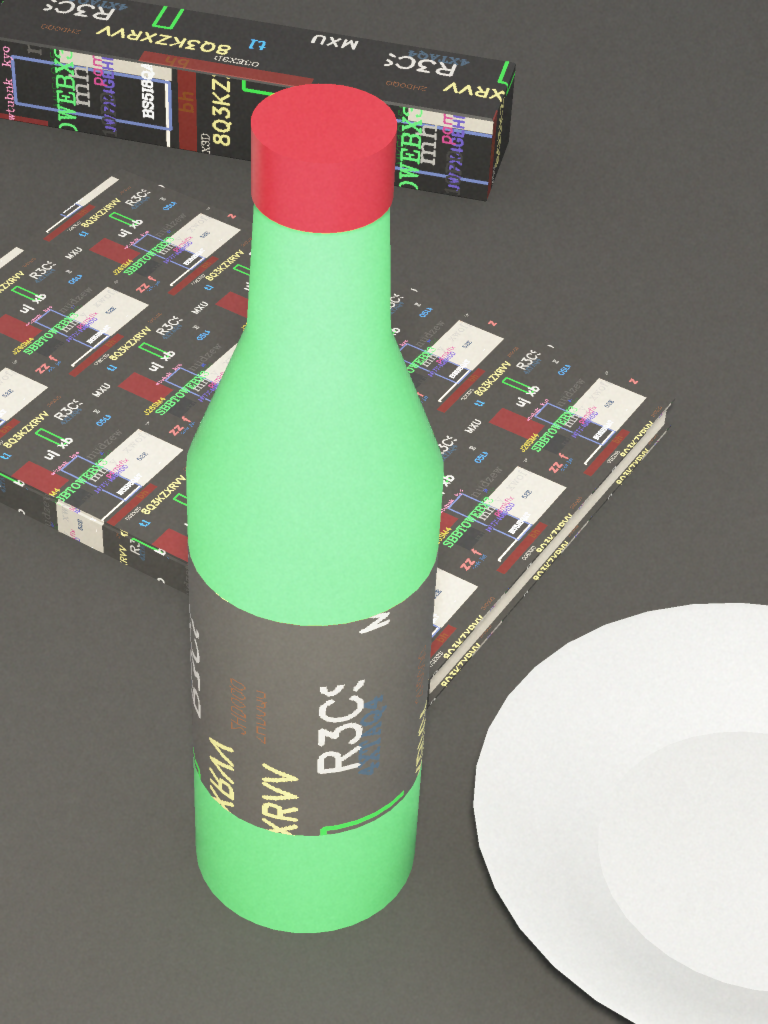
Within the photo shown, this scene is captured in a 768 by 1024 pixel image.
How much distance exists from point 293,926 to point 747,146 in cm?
42.1

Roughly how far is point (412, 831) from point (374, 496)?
132 mm

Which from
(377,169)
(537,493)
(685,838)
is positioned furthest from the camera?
(537,493)

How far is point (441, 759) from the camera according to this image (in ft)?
2.106

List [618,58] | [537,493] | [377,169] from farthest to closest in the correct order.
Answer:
1. [618,58]
2. [537,493]
3. [377,169]

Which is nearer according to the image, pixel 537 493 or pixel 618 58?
pixel 537 493

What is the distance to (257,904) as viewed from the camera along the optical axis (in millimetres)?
591

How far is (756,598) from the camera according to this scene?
696 millimetres

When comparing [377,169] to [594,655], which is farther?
[594,655]

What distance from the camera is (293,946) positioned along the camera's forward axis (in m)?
0.591

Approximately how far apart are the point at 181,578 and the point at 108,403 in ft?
0.260

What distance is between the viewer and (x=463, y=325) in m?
0.771

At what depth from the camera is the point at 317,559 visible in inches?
19.82

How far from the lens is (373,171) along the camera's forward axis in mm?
457

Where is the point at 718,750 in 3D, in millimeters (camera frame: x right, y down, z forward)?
(96, 68, 643)

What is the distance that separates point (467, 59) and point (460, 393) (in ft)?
0.569

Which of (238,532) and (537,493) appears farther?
(537,493)

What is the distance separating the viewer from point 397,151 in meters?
0.844

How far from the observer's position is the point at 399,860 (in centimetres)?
59.6

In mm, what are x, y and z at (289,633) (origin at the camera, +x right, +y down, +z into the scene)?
(-22, 28, 520)

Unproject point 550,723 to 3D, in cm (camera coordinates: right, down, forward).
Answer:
(4.7, 5.9, 63.2)

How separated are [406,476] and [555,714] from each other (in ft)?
0.494

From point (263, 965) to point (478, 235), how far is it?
0.337 m
